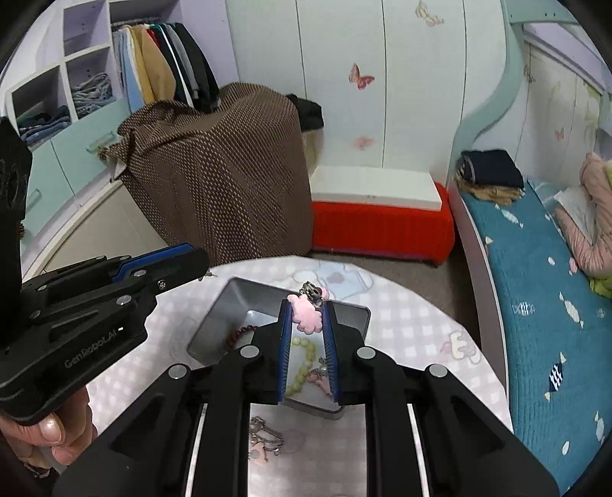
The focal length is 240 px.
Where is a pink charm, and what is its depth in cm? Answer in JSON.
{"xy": [309, 320], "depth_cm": 12.4}
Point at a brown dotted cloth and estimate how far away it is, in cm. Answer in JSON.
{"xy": [220, 182], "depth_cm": 54.9}
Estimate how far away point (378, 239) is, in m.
1.078
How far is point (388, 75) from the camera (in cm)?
82.2
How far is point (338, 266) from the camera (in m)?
0.315
